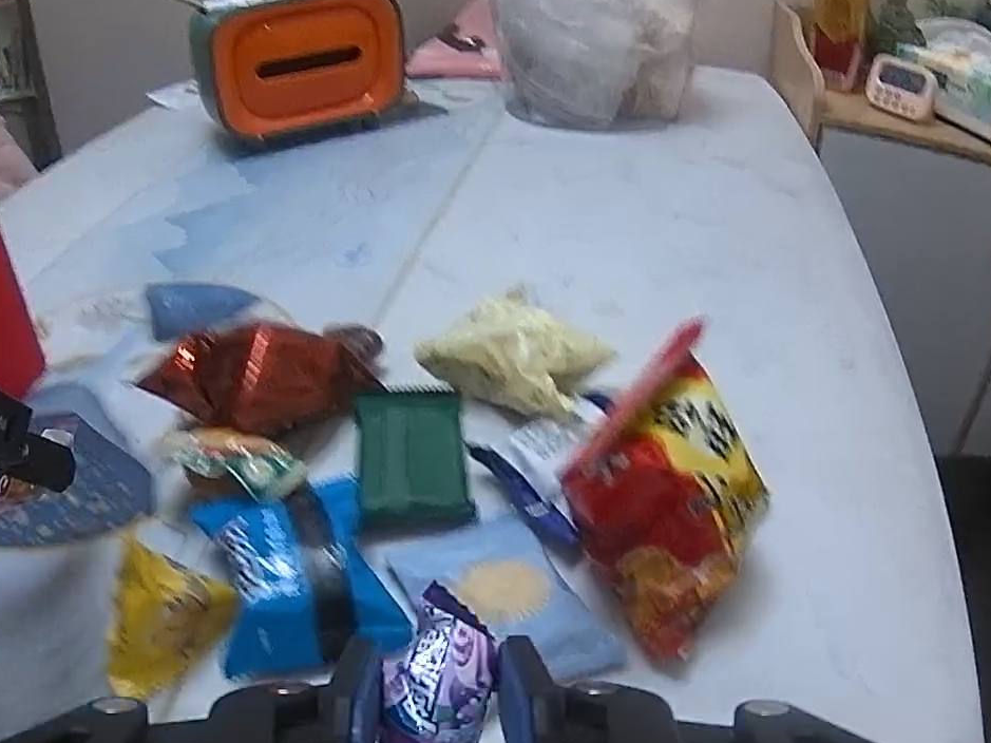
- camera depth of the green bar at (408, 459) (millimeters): 340
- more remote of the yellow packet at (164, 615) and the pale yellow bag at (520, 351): pale yellow bag
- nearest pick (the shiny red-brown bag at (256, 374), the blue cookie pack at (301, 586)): blue cookie pack
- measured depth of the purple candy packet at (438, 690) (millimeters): 132
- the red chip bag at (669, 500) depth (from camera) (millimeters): 253
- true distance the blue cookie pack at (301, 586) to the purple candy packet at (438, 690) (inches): 6
